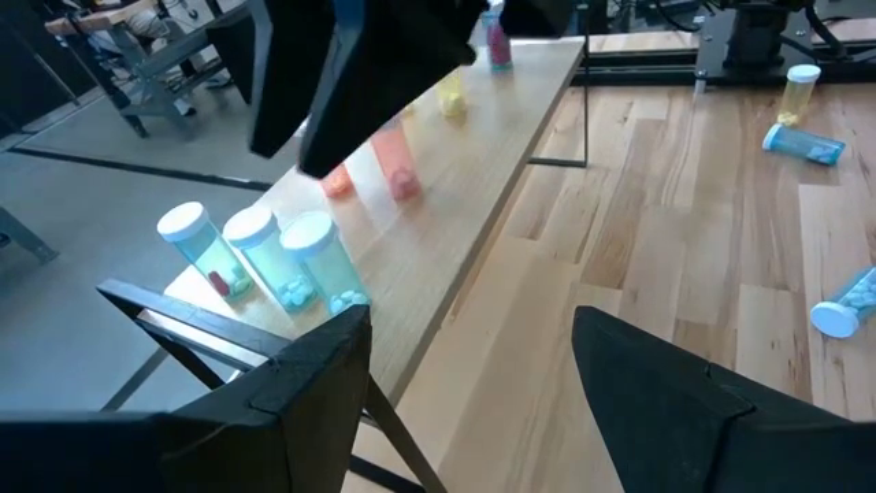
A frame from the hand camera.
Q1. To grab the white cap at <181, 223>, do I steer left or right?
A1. Left

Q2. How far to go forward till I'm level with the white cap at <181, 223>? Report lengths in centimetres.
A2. Roughly 13.6 cm

